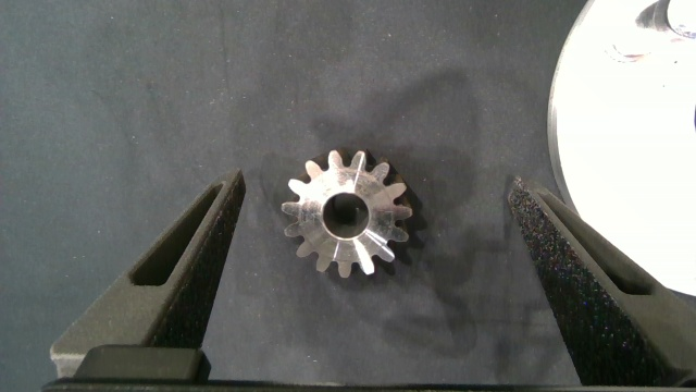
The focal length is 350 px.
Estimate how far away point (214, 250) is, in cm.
9.6
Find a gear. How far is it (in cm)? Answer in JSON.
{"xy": [339, 197], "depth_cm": 11.9}
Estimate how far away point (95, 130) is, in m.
0.14
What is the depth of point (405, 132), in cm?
13.0
